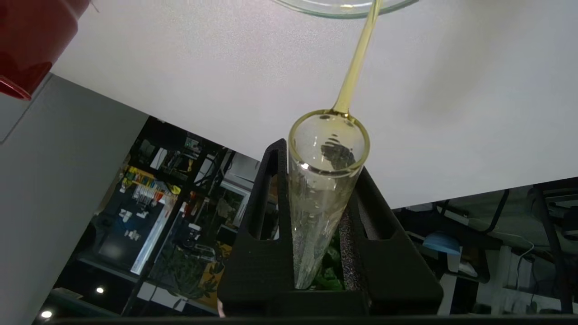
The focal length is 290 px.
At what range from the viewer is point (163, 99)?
1.253 feet

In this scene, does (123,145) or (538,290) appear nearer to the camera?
(123,145)

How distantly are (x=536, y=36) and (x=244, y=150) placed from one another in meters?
0.380

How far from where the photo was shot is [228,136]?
424 millimetres

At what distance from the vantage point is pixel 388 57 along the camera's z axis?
0.536ft

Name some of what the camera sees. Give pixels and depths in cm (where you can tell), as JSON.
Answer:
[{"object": "dark-red cup", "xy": [27, 41], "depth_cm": 18.2}, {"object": "beaker", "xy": [343, 10]}, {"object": "thin yellow stream", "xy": [356, 63]}]

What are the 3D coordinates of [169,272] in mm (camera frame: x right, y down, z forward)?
(-1203, 1162, 2989)

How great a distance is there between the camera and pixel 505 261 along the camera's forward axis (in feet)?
8.681

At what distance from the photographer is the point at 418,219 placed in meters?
1.757

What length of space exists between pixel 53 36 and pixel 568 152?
0.342 meters

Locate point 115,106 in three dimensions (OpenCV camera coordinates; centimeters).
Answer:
(-42.3, -13.3, 71.7)

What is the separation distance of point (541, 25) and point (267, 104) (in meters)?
0.202

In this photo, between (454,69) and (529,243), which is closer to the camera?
(454,69)

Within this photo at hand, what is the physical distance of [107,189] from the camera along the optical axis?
0.828 meters

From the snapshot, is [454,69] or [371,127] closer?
[454,69]

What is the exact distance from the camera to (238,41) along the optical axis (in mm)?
205

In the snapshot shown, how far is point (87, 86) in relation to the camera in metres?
0.462

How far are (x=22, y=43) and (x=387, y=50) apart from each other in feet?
0.723
